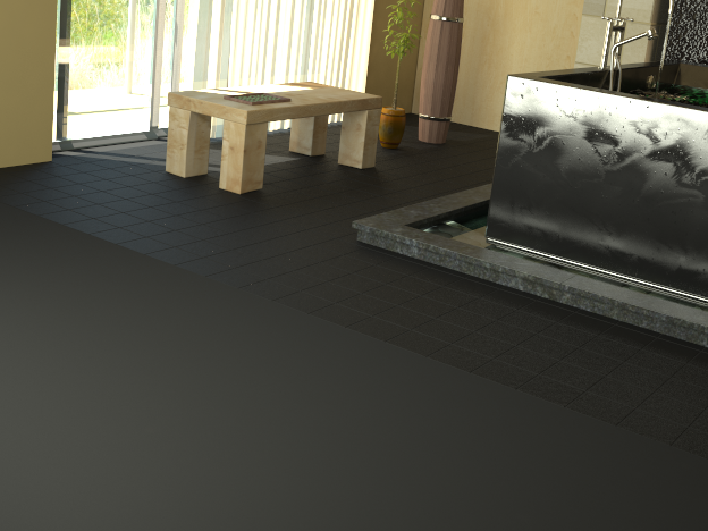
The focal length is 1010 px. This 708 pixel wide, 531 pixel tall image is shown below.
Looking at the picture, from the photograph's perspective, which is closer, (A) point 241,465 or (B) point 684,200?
(A) point 241,465

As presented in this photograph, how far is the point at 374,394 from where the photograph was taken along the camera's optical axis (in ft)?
9.29

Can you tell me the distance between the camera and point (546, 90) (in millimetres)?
3990

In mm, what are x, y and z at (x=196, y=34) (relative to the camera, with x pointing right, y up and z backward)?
(-868, 1274, -5511)

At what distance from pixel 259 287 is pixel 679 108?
66.5 inches

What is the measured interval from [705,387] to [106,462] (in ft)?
5.93

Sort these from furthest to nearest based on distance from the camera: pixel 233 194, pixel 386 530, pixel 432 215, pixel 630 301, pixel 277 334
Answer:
pixel 233 194
pixel 432 215
pixel 630 301
pixel 277 334
pixel 386 530

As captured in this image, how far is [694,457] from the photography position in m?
2.65

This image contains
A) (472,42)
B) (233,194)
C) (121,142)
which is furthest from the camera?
(472,42)

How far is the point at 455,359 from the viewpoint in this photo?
3121 millimetres

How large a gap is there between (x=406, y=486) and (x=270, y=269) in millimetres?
1525

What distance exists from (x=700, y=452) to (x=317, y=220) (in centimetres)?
218

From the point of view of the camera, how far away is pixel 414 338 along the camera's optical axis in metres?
3.25

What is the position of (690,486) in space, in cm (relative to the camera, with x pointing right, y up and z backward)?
(83, -54, -251)

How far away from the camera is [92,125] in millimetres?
5355

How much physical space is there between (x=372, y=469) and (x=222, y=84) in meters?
3.75

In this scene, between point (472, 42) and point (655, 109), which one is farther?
point (472, 42)

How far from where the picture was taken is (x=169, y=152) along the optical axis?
497 cm

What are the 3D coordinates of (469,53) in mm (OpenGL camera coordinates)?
(835, 1534, -7189)

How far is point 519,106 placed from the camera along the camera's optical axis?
408 cm

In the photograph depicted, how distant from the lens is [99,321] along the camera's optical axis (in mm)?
3133

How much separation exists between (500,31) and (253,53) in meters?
2.02
